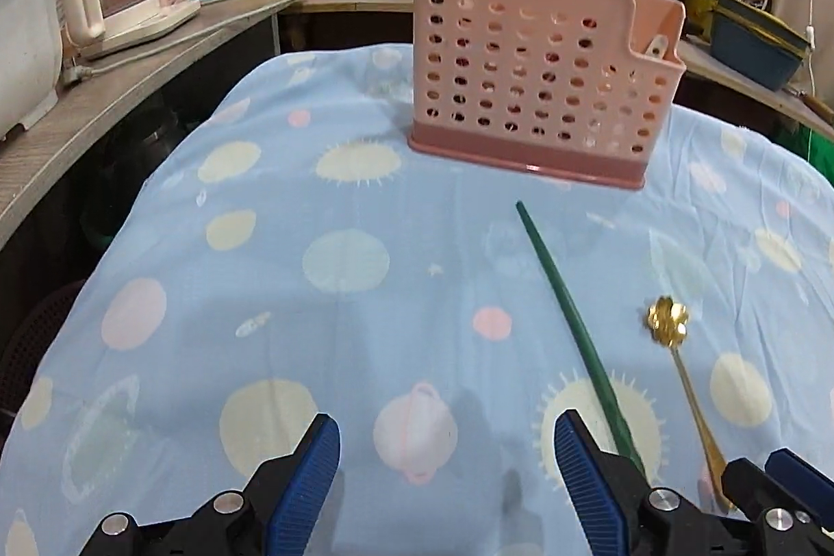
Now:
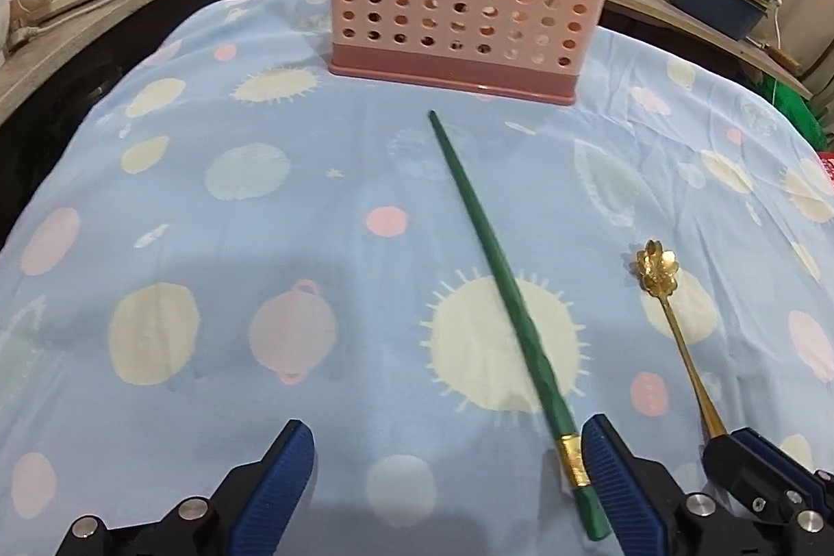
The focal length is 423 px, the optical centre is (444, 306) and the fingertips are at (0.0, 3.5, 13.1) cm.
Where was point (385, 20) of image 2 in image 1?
[470, 102]
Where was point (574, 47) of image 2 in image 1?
[647, 135]
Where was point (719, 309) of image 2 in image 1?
[773, 394]
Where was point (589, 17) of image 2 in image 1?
[663, 107]
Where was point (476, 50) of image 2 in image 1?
[557, 137]
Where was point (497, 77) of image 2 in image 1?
[575, 163]
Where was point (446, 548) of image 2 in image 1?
out of view
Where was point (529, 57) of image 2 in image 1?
[606, 144]
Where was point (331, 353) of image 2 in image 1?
[454, 454]
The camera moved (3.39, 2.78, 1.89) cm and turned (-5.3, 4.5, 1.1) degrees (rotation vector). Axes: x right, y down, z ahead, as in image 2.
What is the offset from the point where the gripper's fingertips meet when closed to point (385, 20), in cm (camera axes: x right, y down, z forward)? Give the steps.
Match in image 1: (470, 102)
Lens distortion: too large to triangulate
Depth ≈ 23.3 cm
Right of the camera ≈ -4.0 cm
Down from the camera ≈ -19.2 cm
Offset = (right, down, depth) − fingertips = (-4.0, -19.2, 23.3) − (0.0, 3.5, 13.1) = (-4.0, -22.7, 10.2) cm
Would the fingertips close on that exact spot? no
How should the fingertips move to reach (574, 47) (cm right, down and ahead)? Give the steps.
Match in image 1: (647, 135)
Lens distortion: too large to triangulate
Depth ≈ 24.0 cm
Right of the camera ≈ 8.9 cm
Down from the camera ≈ -17.8 cm
Offset = (right, down, depth) − fingertips = (8.9, -17.8, 24.0) − (0.0, 3.5, 13.1) = (8.9, -21.3, 10.9) cm
Would the fingertips close on that exact spot? no
